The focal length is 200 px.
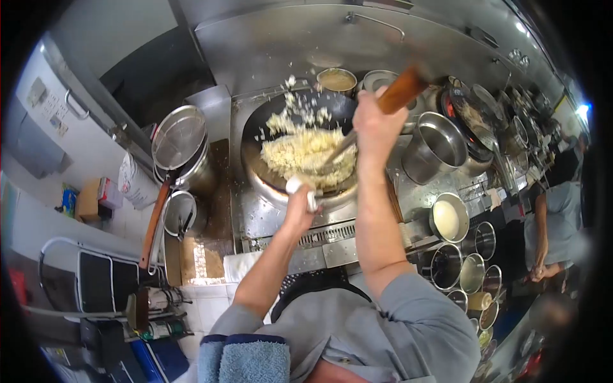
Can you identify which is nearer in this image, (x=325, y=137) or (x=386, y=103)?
(x=386, y=103)

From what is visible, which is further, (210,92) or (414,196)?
(210,92)

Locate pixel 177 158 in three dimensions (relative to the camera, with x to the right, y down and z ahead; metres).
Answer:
(-0.391, -0.114, 0.547)

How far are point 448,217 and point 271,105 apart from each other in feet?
2.52

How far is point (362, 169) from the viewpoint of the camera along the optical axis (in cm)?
27.3

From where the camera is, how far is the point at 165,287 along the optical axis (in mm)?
1145

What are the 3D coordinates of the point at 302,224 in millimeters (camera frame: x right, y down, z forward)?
(12, 70, 435)

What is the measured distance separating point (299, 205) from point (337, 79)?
77.1 cm

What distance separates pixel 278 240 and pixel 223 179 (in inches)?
16.45

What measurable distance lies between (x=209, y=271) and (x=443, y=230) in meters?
0.82

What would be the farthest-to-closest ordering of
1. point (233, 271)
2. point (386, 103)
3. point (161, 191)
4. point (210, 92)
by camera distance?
point (210, 92)
point (233, 271)
point (161, 191)
point (386, 103)

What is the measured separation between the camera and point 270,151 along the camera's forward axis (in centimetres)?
58.9

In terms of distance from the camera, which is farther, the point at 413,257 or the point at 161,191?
the point at 413,257

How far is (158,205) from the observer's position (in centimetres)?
45.4

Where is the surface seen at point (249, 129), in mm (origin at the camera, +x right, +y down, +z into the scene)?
(-162, -213, 619)

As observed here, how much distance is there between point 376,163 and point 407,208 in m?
0.51

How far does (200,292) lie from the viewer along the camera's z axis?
3.889 feet

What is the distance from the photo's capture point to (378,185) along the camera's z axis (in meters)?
0.28

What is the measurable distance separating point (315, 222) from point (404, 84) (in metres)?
0.61

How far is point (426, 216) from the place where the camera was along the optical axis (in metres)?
0.65

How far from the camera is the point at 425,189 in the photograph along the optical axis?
0.68 meters

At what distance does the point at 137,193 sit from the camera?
1245 mm

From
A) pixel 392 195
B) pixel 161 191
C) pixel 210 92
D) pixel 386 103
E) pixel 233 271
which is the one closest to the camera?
pixel 386 103
